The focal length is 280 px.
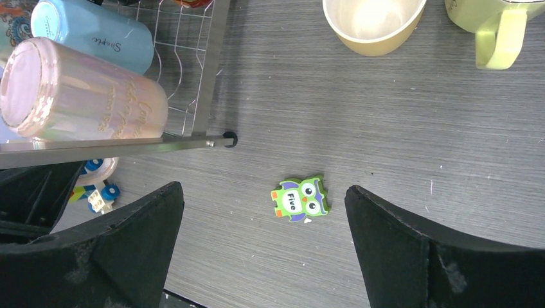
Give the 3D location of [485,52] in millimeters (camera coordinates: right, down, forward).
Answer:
(173, -84, 219)

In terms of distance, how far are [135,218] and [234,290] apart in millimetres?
384

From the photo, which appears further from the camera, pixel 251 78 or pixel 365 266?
pixel 251 78

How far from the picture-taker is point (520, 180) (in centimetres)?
27.9

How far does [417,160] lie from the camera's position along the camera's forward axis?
1.028 ft

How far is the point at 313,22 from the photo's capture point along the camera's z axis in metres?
0.341

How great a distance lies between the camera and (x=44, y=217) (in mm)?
249

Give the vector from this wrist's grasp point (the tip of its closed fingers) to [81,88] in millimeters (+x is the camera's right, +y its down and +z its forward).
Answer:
(-150, -74, 74)

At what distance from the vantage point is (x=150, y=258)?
10.8 centimetres

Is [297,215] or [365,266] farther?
[297,215]

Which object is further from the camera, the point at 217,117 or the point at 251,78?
the point at 217,117

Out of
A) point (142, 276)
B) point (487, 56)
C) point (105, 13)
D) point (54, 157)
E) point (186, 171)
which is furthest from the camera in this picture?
point (186, 171)

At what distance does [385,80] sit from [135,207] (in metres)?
0.300

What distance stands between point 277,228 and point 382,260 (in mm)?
296

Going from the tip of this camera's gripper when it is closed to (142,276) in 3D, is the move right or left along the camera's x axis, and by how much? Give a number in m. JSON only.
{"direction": "left", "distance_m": 0.044}

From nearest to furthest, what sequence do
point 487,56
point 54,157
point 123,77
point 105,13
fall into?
point 54,157 → point 487,56 → point 123,77 → point 105,13

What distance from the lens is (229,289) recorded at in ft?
1.432

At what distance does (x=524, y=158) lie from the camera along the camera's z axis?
275 millimetres

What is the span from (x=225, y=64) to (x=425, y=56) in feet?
0.826

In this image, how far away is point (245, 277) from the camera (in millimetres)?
423

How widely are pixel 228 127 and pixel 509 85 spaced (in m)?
0.327

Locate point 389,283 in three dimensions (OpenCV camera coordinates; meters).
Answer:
(0.043, 0.045, 0.098)

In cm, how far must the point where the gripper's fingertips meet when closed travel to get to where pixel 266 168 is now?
23.9

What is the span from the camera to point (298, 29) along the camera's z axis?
1.144 feet

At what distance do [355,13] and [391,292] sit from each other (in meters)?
0.301

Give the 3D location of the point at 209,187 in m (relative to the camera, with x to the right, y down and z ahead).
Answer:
(-0.093, 0.046, 0.430)

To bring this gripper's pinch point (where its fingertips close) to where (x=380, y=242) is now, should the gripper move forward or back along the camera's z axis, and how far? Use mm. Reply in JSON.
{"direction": "back", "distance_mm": 44}
